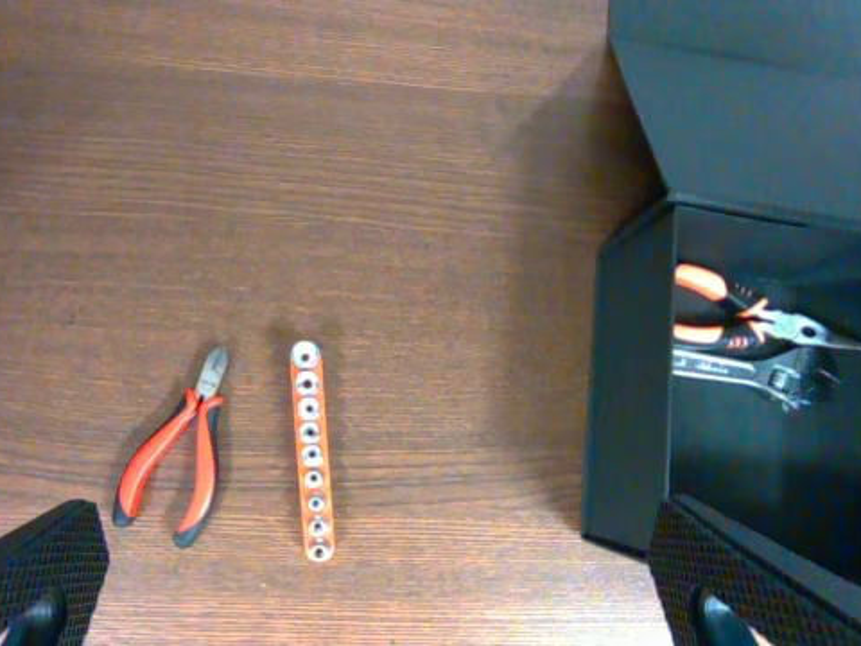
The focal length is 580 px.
fingertips to the orange bit rail at <309, 453> under 16 centimeters? -> No.
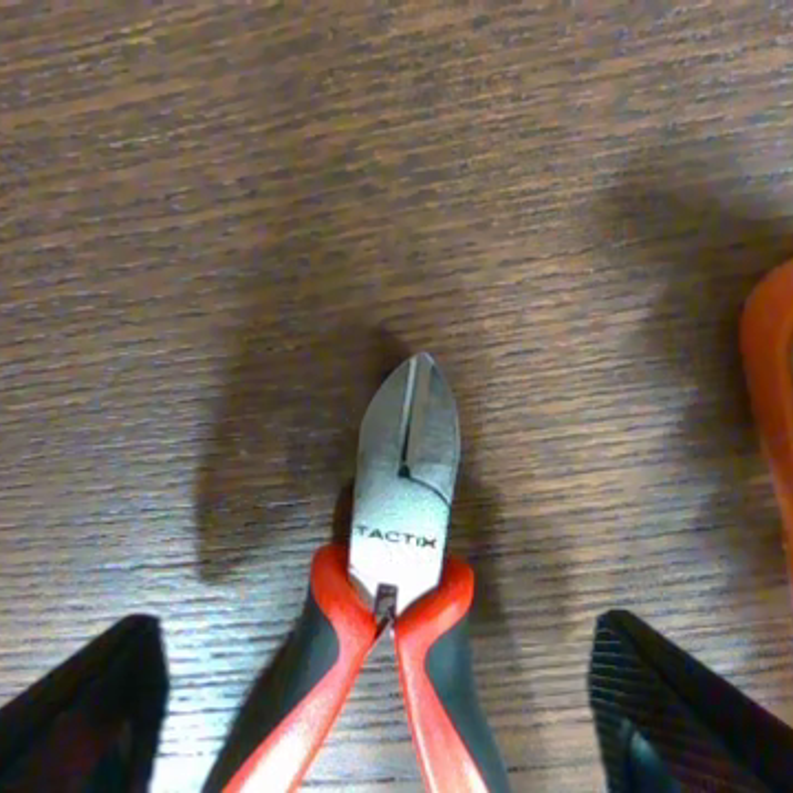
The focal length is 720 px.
fingertips to the orange socket rail at <789, 485> under 3 centimeters? -> No.
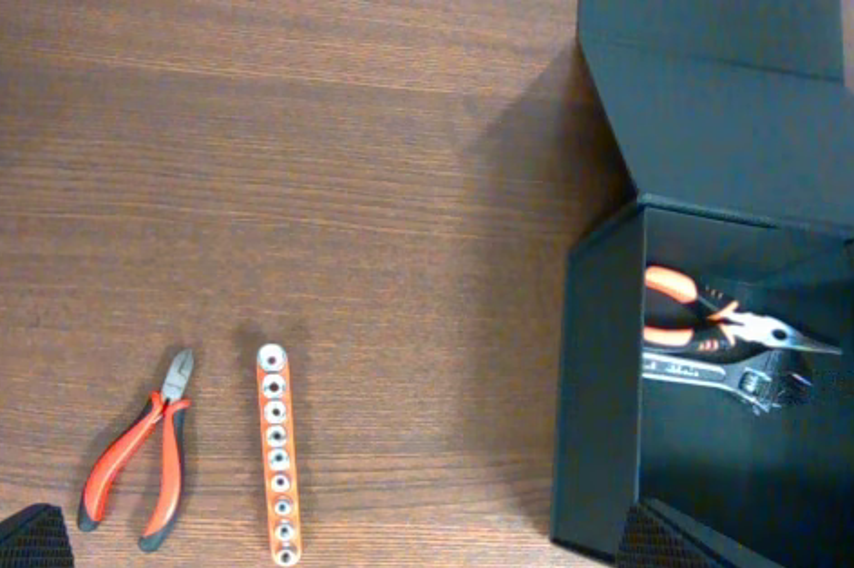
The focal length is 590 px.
fingertips to the orange bit strip at <277, 453> under 38 centimeters? -> Yes.
